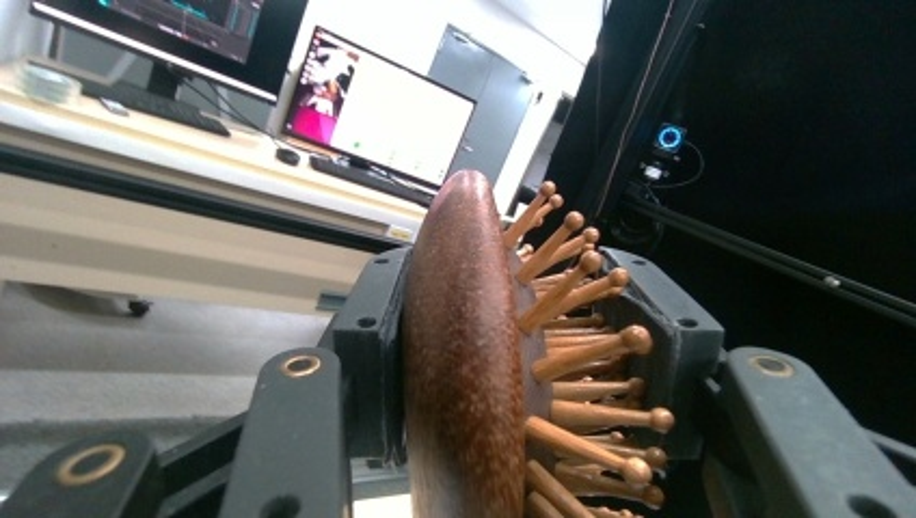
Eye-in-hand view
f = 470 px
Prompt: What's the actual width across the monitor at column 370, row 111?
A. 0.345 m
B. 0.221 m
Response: A

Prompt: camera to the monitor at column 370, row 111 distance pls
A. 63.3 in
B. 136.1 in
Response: A

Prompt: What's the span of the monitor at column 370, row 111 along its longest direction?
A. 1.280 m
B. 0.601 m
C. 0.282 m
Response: B

